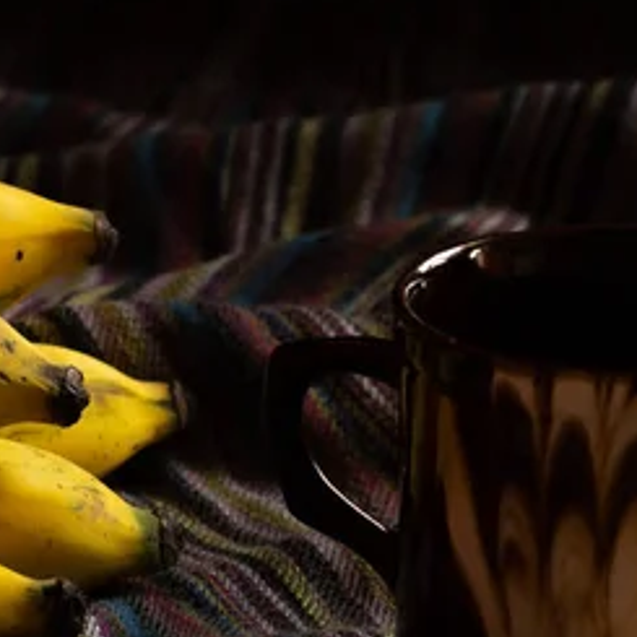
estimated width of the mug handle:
28 millimetres
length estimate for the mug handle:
50 millimetres
